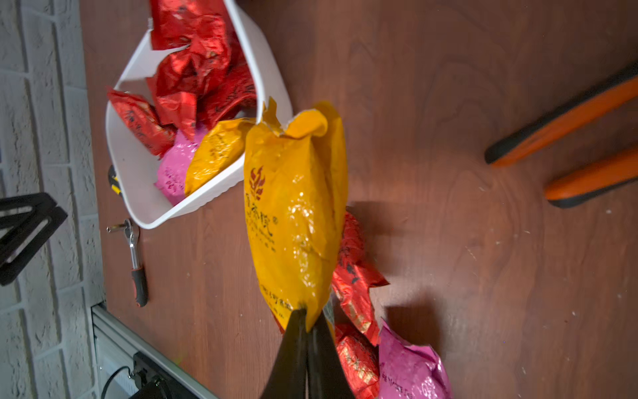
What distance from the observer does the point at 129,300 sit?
452 mm

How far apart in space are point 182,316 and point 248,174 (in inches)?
14.65

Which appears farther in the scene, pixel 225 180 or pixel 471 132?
pixel 225 180

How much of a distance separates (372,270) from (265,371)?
0.740ft

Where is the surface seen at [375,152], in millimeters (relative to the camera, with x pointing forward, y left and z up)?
(193, -57, 36)

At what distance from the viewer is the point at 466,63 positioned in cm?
15.7

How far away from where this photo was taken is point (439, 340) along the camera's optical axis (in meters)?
0.18

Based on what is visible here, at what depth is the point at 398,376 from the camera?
0.17 m

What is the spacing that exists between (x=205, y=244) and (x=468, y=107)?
1.074 feet

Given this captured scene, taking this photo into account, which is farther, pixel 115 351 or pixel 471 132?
pixel 115 351

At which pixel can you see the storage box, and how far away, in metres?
(138, 179), 0.291 metres

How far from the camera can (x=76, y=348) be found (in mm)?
537

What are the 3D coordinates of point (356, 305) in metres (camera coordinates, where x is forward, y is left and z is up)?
(0.171, -0.036, -0.077)

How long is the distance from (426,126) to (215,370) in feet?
1.34

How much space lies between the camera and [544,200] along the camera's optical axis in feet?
0.47

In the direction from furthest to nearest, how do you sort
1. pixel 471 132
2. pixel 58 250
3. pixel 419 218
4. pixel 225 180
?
pixel 58 250 > pixel 225 180 > pixel 419 218 > pixel 471 132

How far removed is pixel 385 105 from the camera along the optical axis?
0.19 meters

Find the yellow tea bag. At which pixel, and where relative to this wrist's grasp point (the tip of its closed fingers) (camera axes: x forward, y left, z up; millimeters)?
(294,206), offset (-15, 6, 47)

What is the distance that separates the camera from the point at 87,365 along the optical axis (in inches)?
22.02
